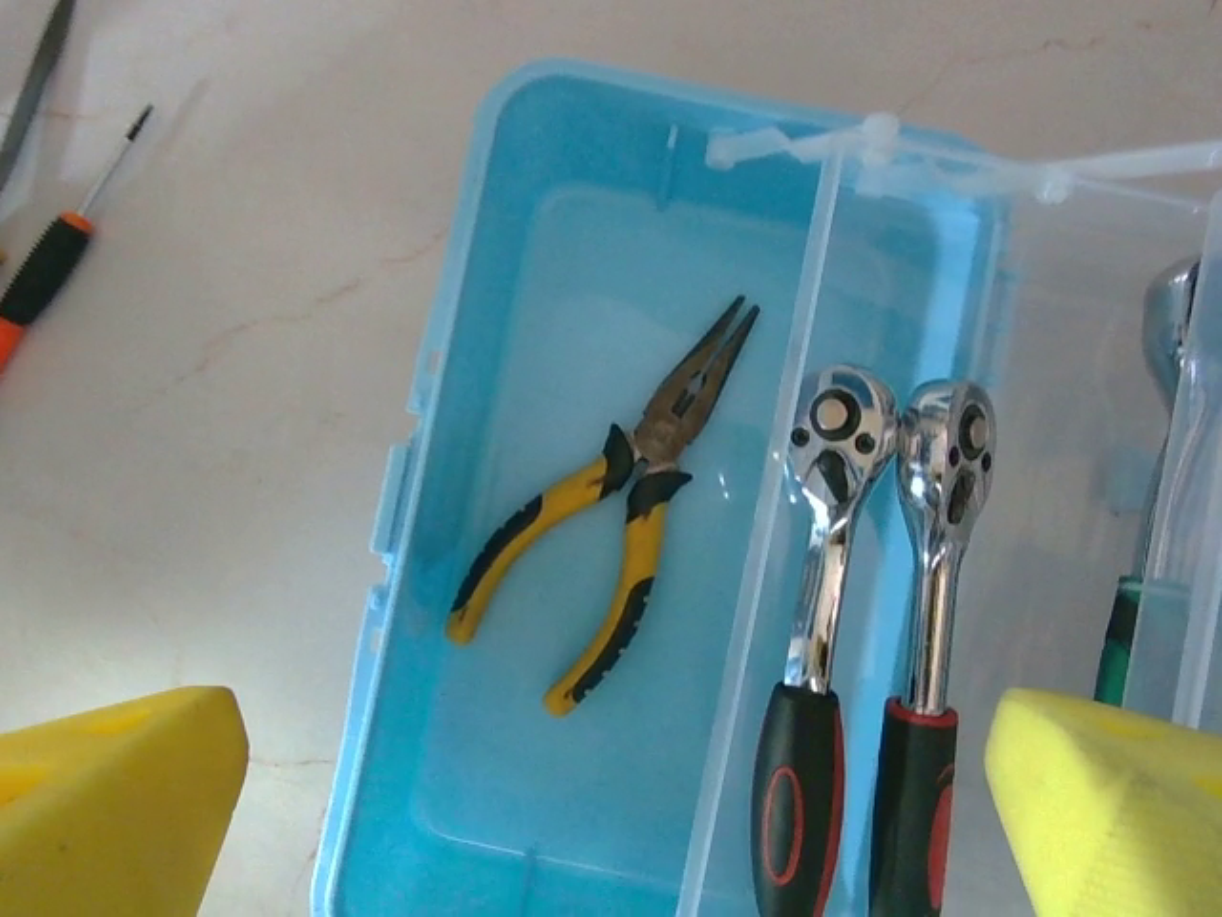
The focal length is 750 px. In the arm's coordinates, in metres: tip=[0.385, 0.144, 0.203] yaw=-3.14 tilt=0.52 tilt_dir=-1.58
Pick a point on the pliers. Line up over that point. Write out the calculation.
Pliers: at (644, 549)
Where the gripper would land: (611, 579)
Offset right in the image: about 0.011 m
Offset up in the image: about 0.012 m
Image right, in the arm's axes = (cos(yaw), sin(yaw)) = (cos(-3.14), sin(-3.14)) = (-1.000, -0.002)
Image up, in the arm's axes = (-sin(yaw), cos(yaw)) = (0.002, -1.000)
Move = offset right * image right + offset up * image up = 0.011 * (-1.000, -0.002) + 0.012 * (0.002, -1.000) = (-0.011, -0.012) m
New position = tip + move = (0.385, 0.144) + (-0.011, -0.012) = (0.374, 0.132) m
Distance to move = sqrt((-0.011)^2 + (-0.012)^2) = 0.016 m
Lined up before the move (within 0.02 m)? 0.016 < 0.02, so yes
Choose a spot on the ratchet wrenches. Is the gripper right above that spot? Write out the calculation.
Ratchet wrenches: at (825, 554)
Where the gripper would land: (611, 579)
Offset right in the image: about 0.054 m
Offset up in the image: about 0.015 m
Image right, in the arm's axes = (cos(yaw), sin(yaw)) = (cos(-3.14), sin(-3.14)) = (-1.000, -0.002)
Image up, in the arm's axes = (-sin(yaw), cos(yaw)) = (0.002, -1.000)
Move = offset right * image right + offset up * image up = 0.054 * (-1.000, -0.002) + 0.015 * (0.002, -1.000) = (-0.054, -0.015) m
New position = tip + move = (0.385, 0.144) + (-0.054, -0.015) = (0.331, 0.129) m
Distance to move = sqrt((-0.054)^2 + (-0.015)^2) = 0.056 m
Lined up (within 0.02 m)? 0.056 >= 0.02, so no
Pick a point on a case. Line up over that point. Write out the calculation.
Case: at (428, 384)
Where the gripper would land: (611, 579)
Offset right in the image: about -0.053 m
Offset up in the image: about 0.061 m
Image right, in the arm's axes = (cos(yaw), sin(yaw)) = (cos(-3.14), sin(-3.14)) = (-1.000, -0.002)
Image up, in the arm's axes = (-sin(yaw), cos(yaw)) = (0.002, -1.000)
Move = offset right * image right + offset up * image up = -0.053 * (-1.000, -0.002) + 0.061 * (0.002, -1.000) = (0.053, -0.061) m
New position = tip + move = (0.385, 0.144) + (0.053, -0.061) = (0.438, 0.083) m
Distance to move = sqrt(0.053^2 + (-0.061)^2) = 0.081 m
Lined up before the move (within 0.02 m)? 0.081 >= 0.02, so no
